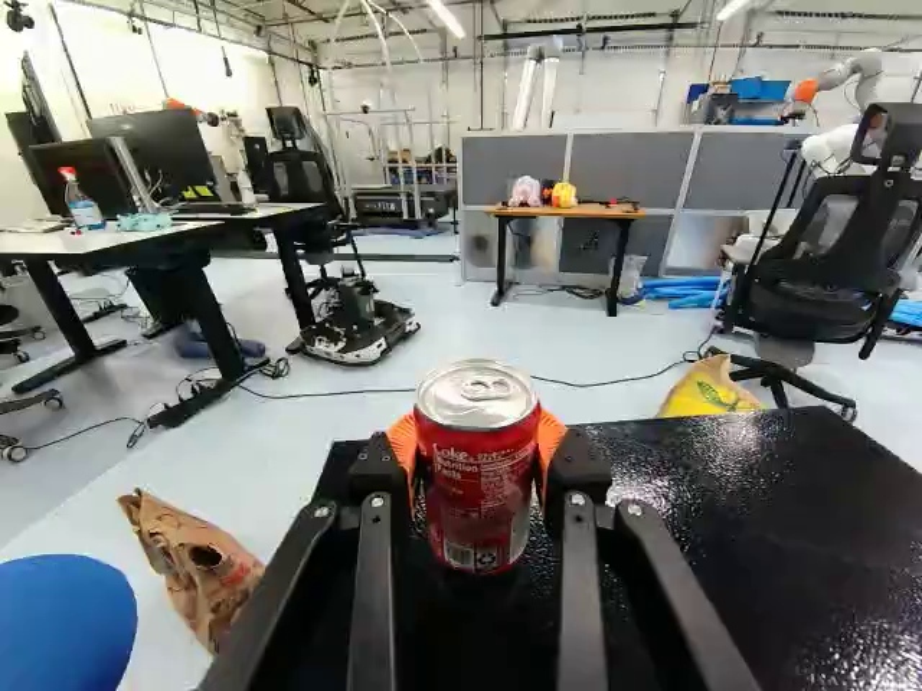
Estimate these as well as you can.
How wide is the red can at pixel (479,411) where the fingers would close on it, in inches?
1.8
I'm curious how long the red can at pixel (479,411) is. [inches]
4.5
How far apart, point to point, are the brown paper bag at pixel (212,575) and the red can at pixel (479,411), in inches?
34.7
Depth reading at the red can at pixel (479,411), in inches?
5.8
